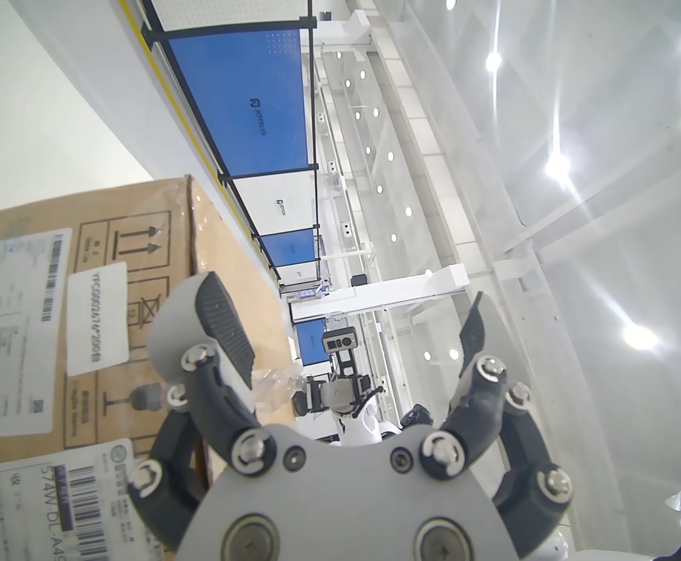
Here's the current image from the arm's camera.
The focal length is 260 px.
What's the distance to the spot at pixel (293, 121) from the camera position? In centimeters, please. 231.4 cm
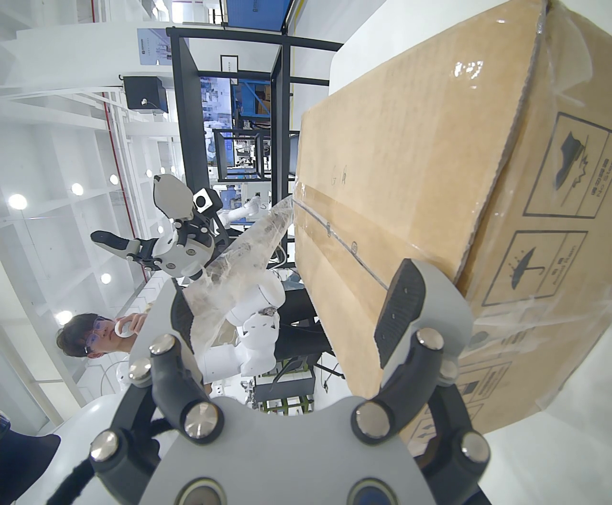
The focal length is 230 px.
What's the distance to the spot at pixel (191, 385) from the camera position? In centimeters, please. 6.7 cm
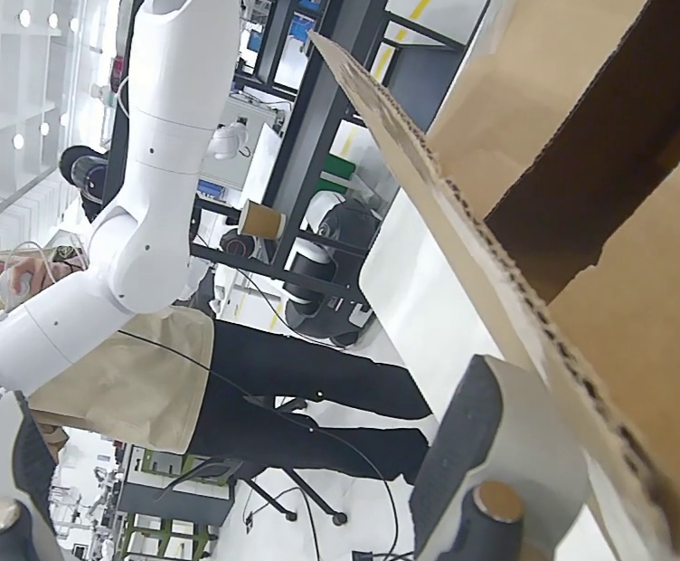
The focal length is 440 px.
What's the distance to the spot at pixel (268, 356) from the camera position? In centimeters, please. 99.2 cm
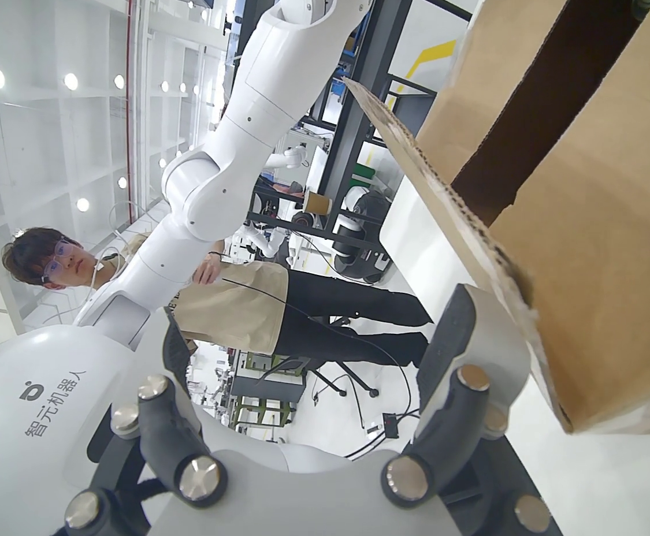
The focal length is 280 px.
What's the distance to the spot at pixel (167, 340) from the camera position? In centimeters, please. 9.1 cm
